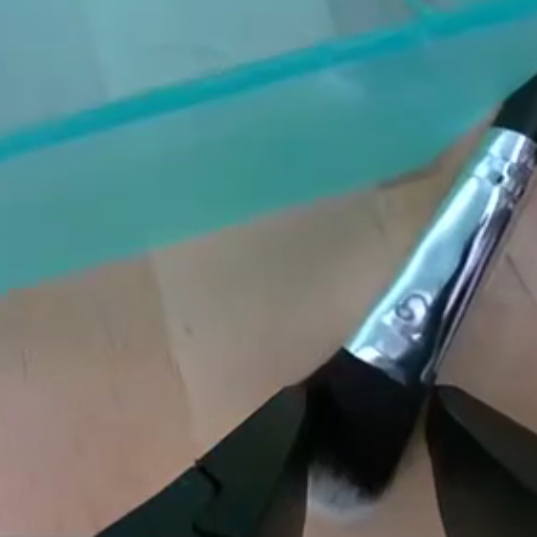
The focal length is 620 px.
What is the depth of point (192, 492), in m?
0.067
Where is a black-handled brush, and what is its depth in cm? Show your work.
Location: (365, 390)
Edge pixels: (312, 501), (529, 80)
Apparent size = sqrt((529 - 312)**2 + (501 - 80)**2) = 474 px
Physical size ~ 8.1 cm
Distance = focal length * physical size / apparent size = 620 * 8.1 / 474 = 10.6 cm
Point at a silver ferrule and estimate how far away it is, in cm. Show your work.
Location: (404, 335)
Edge pixels: (384, 370), (534, 144)
Apparent size = sqrt((534 - 384)**2 + (370 - 144)**2) = 271 px
Physical size ~ 4.4 cm
Distance = focal length * physical size / apparent size = 620 * 4.4 / 271 = 10.1 cm
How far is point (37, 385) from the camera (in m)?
0.111
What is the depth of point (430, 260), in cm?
10.0
